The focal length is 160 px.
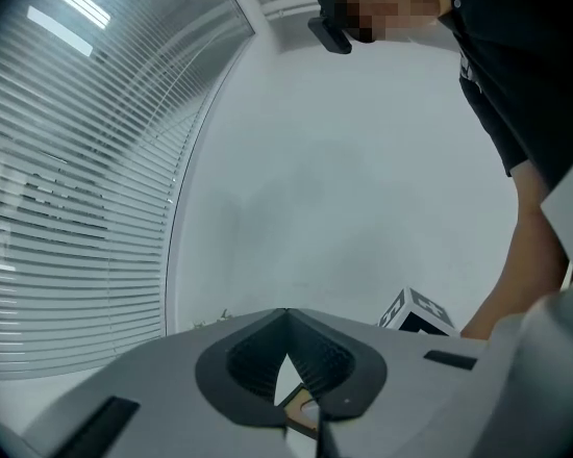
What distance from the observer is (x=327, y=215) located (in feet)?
1.85

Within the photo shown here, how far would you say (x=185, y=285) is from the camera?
0.44 metres

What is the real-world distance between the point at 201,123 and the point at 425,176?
0.83 metres

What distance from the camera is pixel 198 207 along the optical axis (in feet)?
1.62

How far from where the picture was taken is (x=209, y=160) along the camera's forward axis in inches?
20.79

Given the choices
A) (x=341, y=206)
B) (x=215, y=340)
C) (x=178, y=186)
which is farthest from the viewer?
(x=341, y=206)

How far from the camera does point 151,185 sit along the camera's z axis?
0.34 m

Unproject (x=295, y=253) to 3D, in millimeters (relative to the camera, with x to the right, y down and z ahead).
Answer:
(33, 93, 588)

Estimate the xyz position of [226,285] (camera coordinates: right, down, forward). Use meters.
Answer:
(-0.252, 0.237, 0.616)

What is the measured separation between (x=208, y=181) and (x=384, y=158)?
662 mm

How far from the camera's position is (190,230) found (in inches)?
18.38

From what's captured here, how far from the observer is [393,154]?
19.56 inches

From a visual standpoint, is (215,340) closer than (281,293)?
Yes

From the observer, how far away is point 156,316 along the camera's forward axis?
33.1 cm

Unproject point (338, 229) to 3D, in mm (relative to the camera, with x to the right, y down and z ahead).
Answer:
(184, 2, 543)

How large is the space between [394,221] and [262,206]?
1.712ft

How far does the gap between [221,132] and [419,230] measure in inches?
32.60

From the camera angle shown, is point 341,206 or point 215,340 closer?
point 215,340

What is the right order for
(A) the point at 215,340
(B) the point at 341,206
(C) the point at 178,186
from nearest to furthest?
(A) the point at 215,340
(C) the point at 178,186
(B) the point at 341,206

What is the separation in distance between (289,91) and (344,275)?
39.59 inches

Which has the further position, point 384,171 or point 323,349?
point 384,171

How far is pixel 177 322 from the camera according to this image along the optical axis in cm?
38.7

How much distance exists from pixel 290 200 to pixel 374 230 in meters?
0.34
